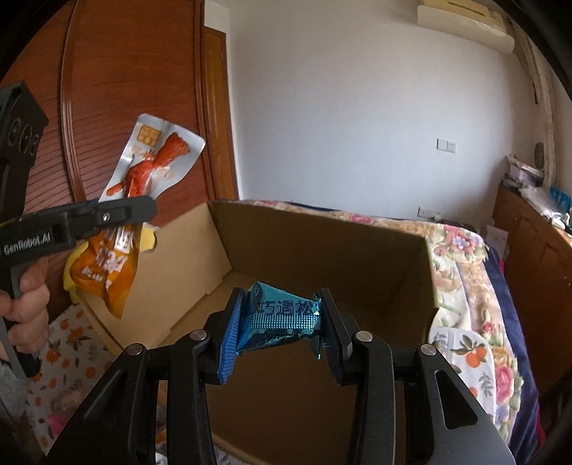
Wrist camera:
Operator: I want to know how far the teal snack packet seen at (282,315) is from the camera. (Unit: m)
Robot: approx. 0.10 m
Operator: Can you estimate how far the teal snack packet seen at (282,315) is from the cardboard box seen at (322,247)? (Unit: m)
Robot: approx. 0.18 m
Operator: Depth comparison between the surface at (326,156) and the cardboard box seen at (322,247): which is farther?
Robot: the surface at (326,156)
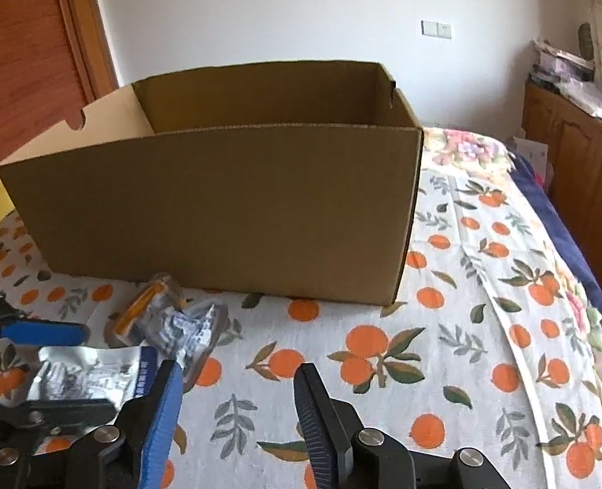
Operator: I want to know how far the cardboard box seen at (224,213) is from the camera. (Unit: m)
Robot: approx. 0.19 m
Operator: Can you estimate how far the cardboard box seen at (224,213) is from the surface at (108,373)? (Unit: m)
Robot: approx. 0.11 m
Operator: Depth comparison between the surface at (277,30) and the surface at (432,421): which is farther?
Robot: the surface at (277,30)
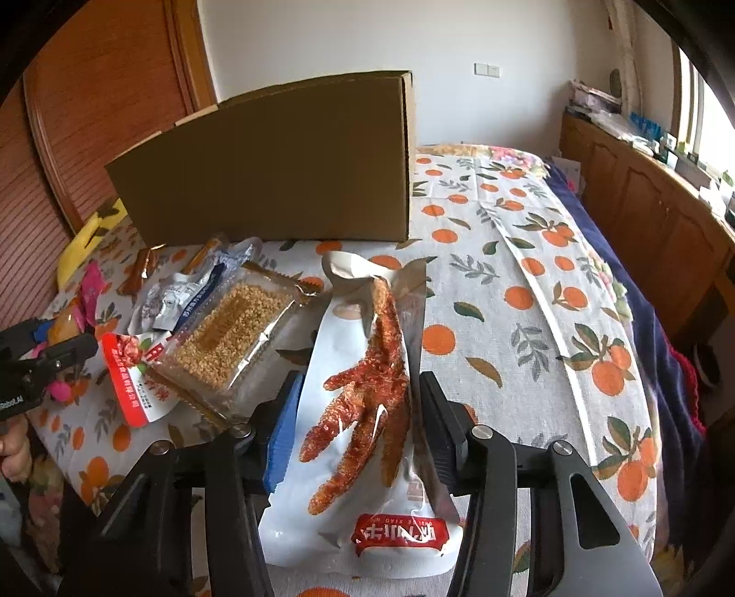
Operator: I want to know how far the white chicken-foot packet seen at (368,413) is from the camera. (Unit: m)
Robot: approx. 0.10 m
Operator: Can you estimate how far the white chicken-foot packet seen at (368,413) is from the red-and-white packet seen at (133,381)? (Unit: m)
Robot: approx. 0.13 m
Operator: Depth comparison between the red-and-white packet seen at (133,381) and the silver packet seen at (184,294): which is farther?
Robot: the silver packet
